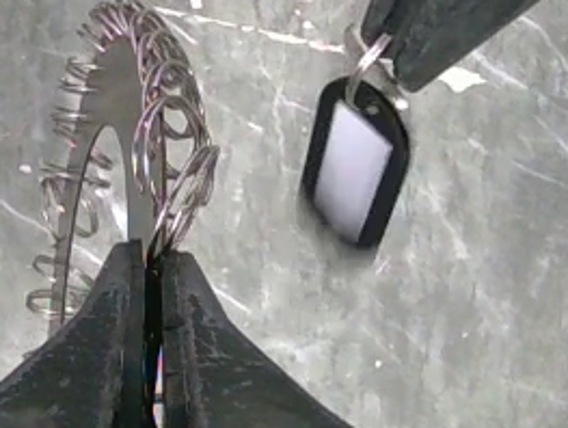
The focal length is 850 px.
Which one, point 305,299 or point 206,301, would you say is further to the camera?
point 305,299

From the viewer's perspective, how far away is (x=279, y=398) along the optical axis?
0.10 meters

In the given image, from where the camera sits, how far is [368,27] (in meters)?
0.14

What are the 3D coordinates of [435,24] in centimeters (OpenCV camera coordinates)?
(2.3, -2.9, 13.3)

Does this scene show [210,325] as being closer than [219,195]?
Yes

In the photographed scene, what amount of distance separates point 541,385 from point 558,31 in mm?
173

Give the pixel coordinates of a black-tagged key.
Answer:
(357, 171)

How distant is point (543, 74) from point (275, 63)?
0.13m

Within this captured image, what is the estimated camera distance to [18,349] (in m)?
0.45

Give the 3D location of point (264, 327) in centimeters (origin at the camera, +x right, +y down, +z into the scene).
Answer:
(-1.1, 5.8, 44.1)

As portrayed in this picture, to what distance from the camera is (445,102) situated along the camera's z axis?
0.44m

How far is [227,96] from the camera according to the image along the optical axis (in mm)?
440

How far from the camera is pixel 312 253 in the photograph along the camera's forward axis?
440 millimetres

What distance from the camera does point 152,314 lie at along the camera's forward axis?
135mm

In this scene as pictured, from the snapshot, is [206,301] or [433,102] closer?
[206,301]

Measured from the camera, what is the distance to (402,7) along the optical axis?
13.6 centimetres

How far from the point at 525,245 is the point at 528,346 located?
4.9cm

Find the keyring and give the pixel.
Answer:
(128, 124)

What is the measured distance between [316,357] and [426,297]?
0.06 metres
